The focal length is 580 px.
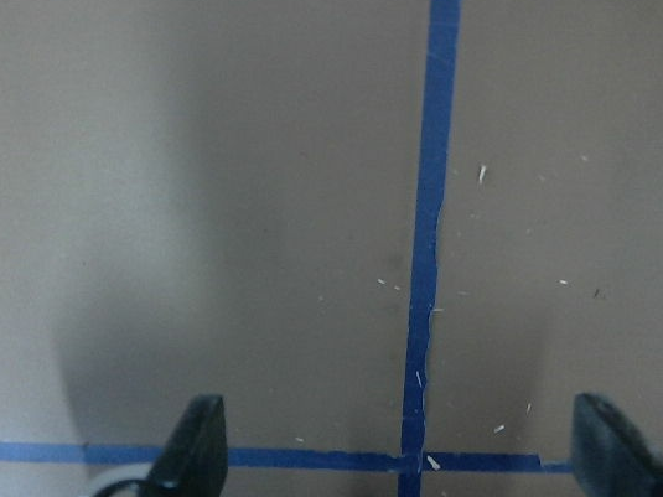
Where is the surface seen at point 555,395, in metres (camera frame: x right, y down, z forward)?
(0.092, 0.060, 0.232)

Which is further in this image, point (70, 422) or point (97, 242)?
point (70, 422)

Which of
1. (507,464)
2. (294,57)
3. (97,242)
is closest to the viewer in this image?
(294,57)

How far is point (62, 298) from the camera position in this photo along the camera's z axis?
23.0cm

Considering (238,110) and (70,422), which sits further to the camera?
(70,422)

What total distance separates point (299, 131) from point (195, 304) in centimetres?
7.9

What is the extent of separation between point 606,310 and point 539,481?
8.4cm

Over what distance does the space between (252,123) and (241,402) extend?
0.373 ft

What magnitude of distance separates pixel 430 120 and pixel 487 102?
20mm

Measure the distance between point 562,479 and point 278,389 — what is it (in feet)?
0.42

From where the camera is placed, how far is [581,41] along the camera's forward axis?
0.19 metres

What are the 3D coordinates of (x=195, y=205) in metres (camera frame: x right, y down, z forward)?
(-0.050, -0.016, 0.215)

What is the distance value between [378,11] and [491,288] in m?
0.11

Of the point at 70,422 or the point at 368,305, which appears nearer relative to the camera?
the point at 368,305

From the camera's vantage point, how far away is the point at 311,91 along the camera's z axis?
0.20 meters

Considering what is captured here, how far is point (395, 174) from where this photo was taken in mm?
206

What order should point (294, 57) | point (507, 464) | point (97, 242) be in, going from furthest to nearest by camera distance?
point (507, 464), point (97, 242), point (294, 57)

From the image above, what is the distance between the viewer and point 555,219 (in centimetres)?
20.9

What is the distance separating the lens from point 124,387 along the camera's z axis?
241 millimetres

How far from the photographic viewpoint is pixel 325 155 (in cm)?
20.6

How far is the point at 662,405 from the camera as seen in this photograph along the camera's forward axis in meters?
0.23

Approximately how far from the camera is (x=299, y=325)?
8.97 inches

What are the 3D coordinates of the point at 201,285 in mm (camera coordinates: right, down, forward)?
(-50, 14, 225)
